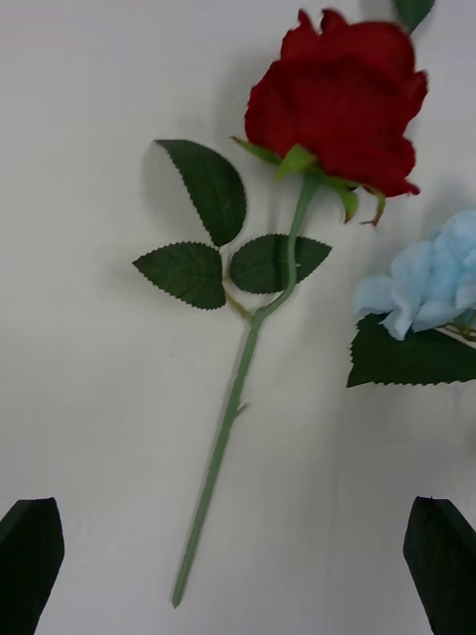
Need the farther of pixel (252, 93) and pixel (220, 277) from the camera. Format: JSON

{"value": "pixel (220, 277)"}

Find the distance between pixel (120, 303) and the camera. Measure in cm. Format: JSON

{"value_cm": 22.0}

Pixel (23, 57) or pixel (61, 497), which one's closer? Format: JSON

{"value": "pixel (23, 57)"}

